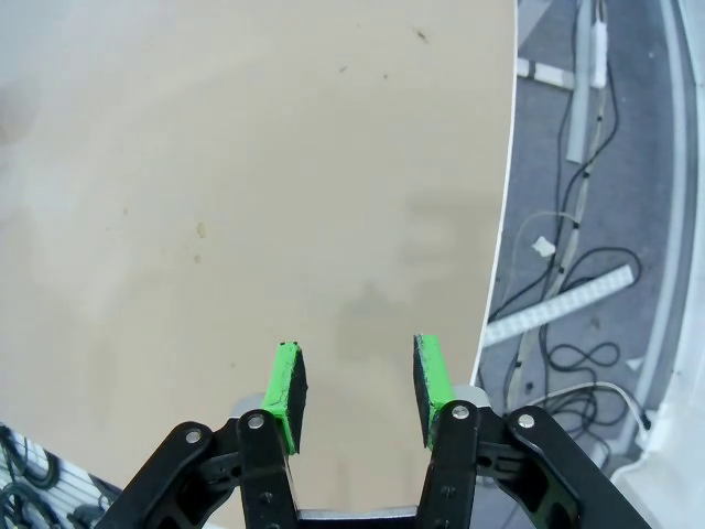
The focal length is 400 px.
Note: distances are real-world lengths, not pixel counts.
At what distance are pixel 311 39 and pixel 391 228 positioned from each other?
16.1cm

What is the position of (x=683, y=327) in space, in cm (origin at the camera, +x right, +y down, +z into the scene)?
(108.0, 18.1, 97.9)

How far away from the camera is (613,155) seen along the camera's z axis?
105.2 centimetres

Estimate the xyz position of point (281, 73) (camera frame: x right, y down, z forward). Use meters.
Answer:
(-0.055, -0.153, 0.278)

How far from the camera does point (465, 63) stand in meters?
0.264

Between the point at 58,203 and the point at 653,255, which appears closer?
the point at 58,203

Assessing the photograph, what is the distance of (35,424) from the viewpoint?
13.71 inches

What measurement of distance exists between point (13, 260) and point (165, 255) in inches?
8.68

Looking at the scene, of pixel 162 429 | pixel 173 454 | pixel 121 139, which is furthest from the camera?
pixel 162 429

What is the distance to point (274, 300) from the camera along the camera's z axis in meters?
0.298

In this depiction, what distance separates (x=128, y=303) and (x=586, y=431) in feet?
4.611

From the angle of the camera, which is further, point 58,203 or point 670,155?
point 670,155

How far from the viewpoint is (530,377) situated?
45.29 inches

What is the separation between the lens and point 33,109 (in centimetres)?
30.6

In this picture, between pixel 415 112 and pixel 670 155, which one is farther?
pixel 670 155

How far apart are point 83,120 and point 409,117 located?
0.985 ft

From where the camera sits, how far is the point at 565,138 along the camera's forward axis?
1067mm

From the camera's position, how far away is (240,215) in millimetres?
294

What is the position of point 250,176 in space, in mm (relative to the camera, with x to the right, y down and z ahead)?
(-77, -72, 289)

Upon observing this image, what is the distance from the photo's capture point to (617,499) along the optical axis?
0.070 m

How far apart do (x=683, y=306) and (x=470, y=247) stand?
4.061 feet

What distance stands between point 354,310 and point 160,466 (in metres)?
0.214

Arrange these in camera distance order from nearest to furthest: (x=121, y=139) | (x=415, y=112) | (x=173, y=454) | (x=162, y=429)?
1. (x=173, y=454)
2. (x=415, y=112)
3. (x=121, y=139)
4. (x=162, y=429)
